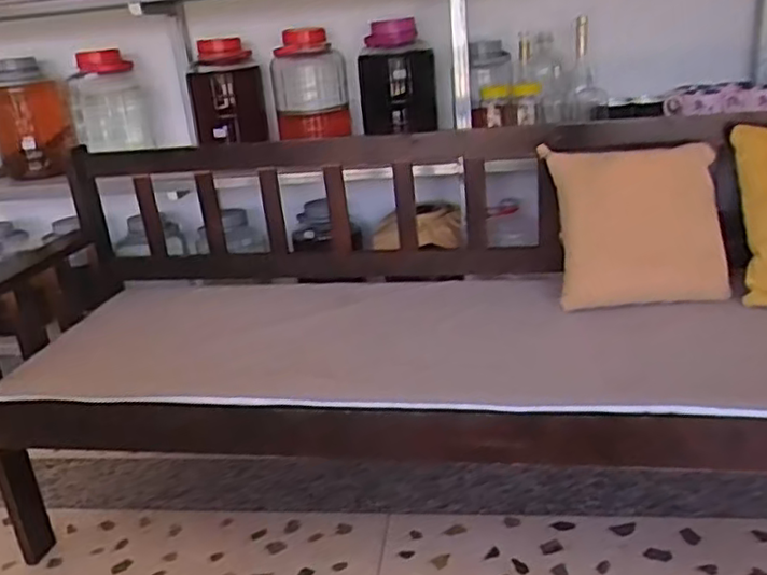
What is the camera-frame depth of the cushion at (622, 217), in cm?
148.8
